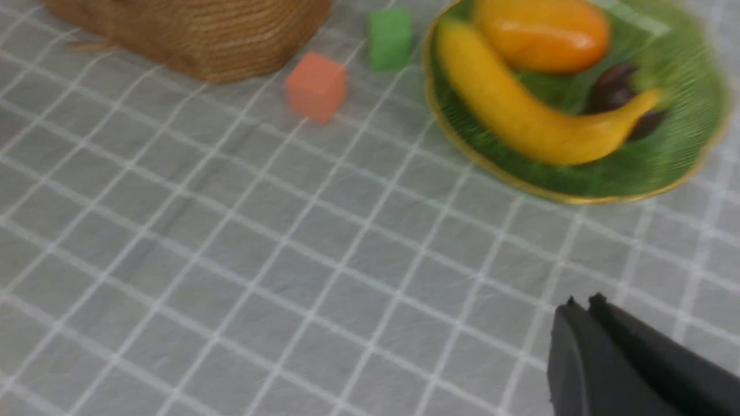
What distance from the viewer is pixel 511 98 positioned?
1.330 feet

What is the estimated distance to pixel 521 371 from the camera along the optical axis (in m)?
0.359

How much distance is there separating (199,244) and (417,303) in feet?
0.554

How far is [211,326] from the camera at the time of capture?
0.364m

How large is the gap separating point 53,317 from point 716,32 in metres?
0.637

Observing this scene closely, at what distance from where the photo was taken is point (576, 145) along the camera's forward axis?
0.382 m

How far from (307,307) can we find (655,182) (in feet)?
0.932

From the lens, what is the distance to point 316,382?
349 mm

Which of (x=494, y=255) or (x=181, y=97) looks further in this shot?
(x=181, y=97)

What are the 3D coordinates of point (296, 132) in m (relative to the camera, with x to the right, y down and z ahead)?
(-0.073, -0.074, 0.453)

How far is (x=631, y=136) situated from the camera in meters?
0.416

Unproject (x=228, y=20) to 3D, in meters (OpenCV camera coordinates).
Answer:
(-0.118, -0.152, 0.407)

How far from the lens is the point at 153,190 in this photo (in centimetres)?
41.7

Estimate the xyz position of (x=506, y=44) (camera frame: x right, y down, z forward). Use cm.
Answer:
(10.4, -14.5, 43.9)

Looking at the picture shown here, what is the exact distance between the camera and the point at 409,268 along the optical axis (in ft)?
1.290

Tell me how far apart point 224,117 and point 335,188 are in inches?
4.79

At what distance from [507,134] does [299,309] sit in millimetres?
209

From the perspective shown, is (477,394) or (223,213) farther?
(223,213)

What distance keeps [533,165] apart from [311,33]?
24.3 centimetres

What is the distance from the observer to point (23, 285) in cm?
37.3

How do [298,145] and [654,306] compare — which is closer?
[654,306]
